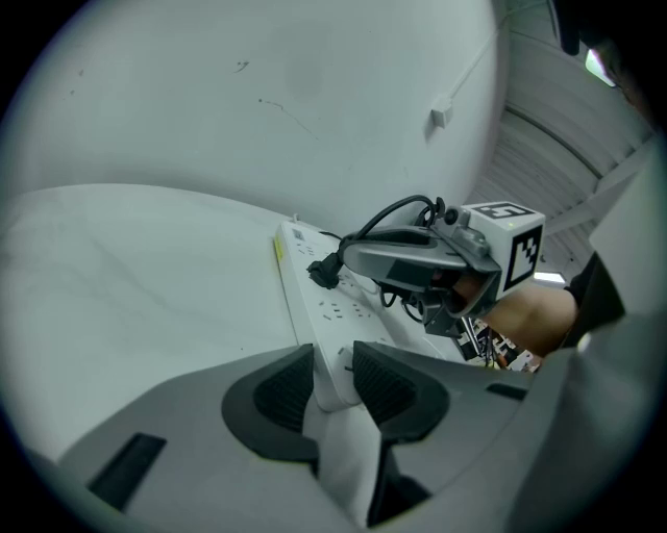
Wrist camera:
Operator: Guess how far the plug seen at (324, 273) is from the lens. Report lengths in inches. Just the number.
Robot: 5.8
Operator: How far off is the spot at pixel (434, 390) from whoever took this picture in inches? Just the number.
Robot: 1.8
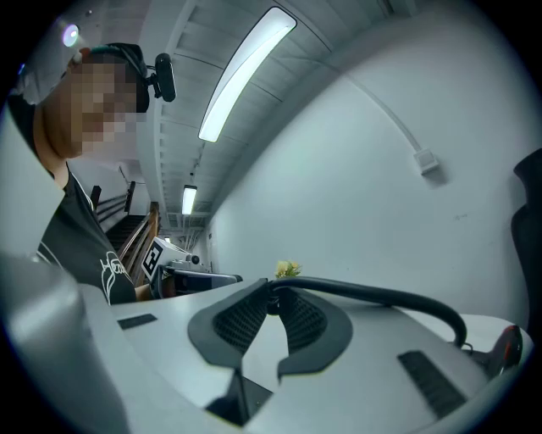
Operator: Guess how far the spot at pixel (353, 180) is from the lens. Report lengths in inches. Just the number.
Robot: 24.2
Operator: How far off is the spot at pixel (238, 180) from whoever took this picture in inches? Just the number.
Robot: 72.0
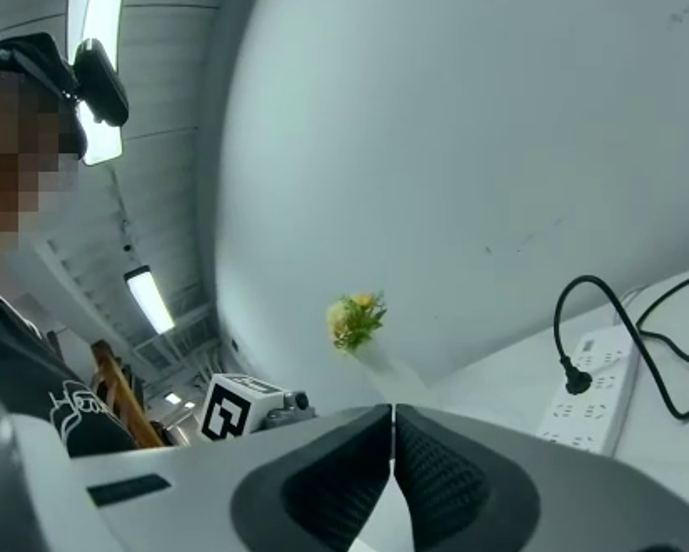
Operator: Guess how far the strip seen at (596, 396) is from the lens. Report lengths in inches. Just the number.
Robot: 7.0
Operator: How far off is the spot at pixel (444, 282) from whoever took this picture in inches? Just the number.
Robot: 23.9
